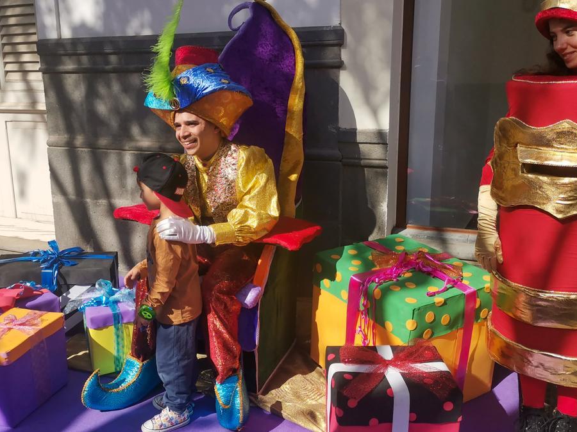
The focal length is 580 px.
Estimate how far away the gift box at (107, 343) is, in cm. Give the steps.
Edges: (108, 306), (108, 374)
True size ≈ 34.2 cm
Apparent size = 374 − 306 = 68 px
Depth = focal length × true size / apparent size = 580 × 34.2 / 68 = 291.7 cm
